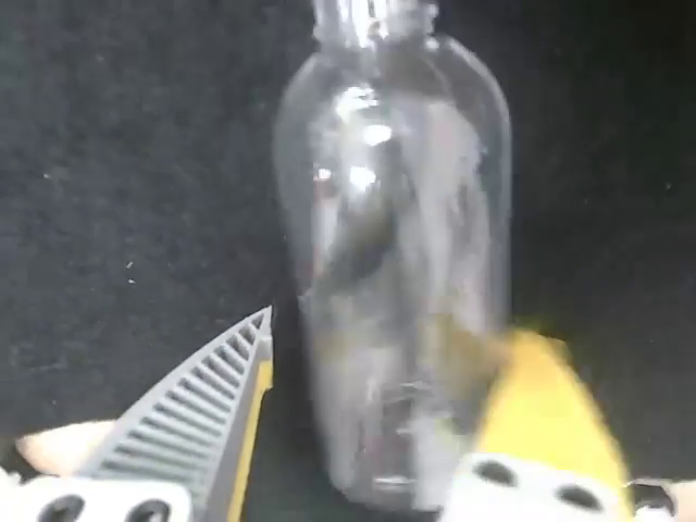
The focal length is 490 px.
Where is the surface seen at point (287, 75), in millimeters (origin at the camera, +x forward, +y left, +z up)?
(114, 11, 41)

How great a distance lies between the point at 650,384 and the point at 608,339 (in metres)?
0.02

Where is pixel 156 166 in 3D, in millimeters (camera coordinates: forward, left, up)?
(121, 44, 21)

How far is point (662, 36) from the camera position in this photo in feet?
0.37

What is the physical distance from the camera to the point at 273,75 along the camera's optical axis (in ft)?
0.37

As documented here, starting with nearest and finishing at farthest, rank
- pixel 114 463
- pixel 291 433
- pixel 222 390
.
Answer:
1. pixel 114 463
2. pixel 222 390
3. pixel 291 433

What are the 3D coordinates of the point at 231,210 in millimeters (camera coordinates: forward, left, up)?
(126, 26, 11)

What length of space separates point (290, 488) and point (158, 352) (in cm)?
6.9

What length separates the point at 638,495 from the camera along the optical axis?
177mm

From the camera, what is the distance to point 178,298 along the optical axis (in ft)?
0.45

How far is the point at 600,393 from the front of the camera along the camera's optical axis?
0.15m

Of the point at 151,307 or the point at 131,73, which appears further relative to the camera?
the point at 151,307

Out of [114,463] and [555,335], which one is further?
[555,335]

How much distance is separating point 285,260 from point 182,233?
0.03m

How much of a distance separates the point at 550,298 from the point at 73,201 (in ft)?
0.43

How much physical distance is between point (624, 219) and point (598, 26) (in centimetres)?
5.0

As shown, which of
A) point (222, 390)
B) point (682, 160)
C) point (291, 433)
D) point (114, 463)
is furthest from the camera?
point (291, 433)

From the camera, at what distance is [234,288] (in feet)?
0.45

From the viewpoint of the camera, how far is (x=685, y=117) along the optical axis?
12.1 cm

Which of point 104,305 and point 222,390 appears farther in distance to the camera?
point 104,305

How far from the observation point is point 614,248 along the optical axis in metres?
0.14

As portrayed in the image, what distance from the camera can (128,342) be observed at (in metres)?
0.14

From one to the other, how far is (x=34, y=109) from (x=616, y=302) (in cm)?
16.0
